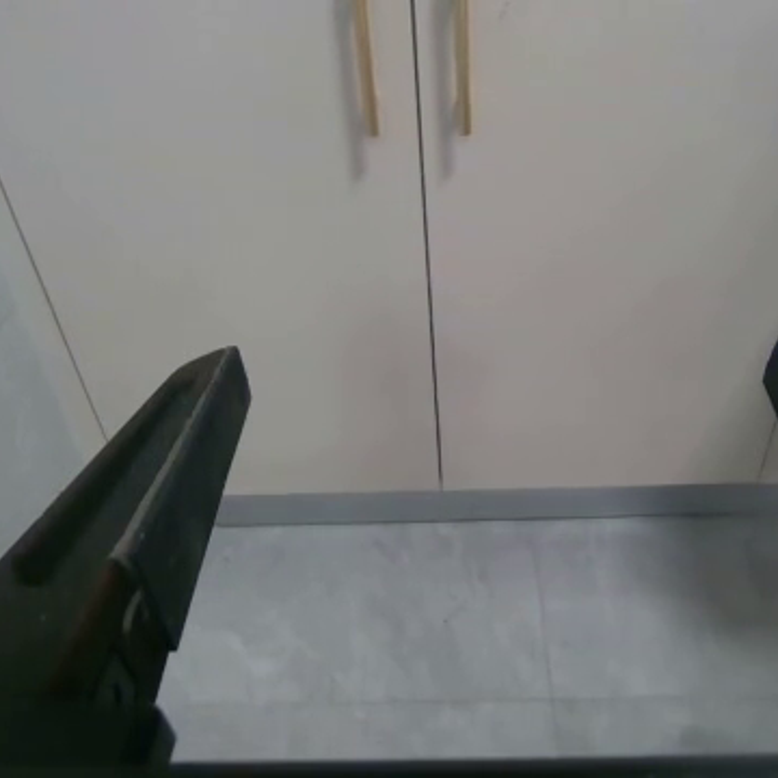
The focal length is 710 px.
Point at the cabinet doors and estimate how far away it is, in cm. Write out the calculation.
Pixel: (418, 219)
Edges: (32, 253), (425, 231)
Apparent size = √((425 − 32)² + (253 − 231)²) = 394 px
True size ≈ 40.0 cm
Depth = focal length × true size ÷ apparent size = 710 × 40.0 ÷ 394 = 72.1 cm
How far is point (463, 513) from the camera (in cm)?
102.2
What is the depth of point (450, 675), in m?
0.846
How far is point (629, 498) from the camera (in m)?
1.008
